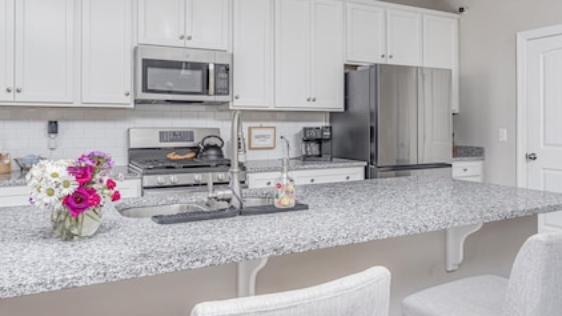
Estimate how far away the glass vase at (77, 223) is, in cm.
121.7
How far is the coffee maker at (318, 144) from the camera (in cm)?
438.3
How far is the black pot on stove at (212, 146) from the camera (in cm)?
378.2
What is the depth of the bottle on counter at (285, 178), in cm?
163.9
